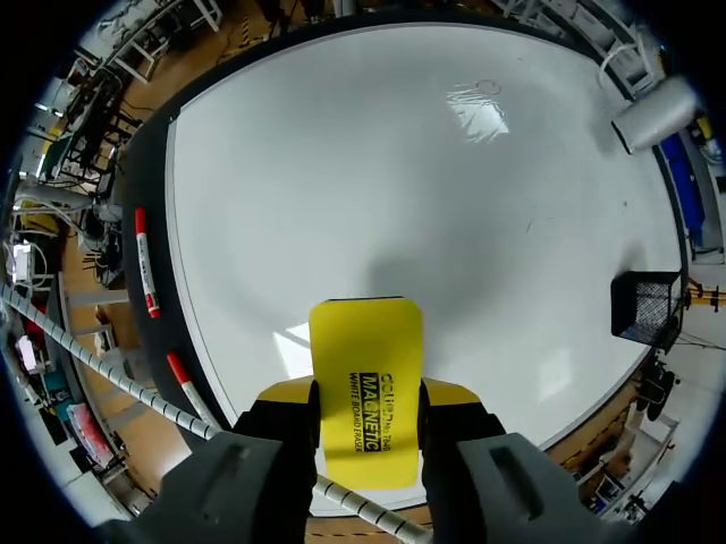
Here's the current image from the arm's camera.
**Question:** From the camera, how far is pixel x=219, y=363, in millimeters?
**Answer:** 190 millimeters.

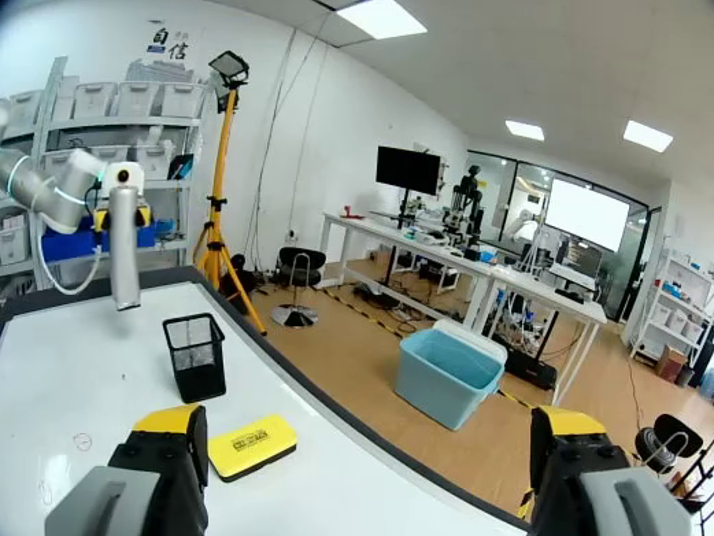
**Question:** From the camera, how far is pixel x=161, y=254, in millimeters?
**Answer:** 1926 millimeters.

